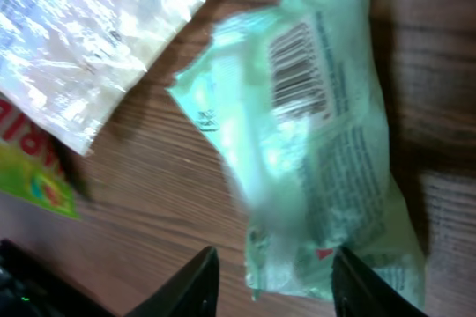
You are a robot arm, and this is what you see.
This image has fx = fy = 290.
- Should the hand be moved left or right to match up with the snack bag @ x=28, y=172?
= left
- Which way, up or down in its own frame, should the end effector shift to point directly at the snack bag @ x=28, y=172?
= down
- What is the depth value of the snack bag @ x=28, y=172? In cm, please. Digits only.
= 20.3
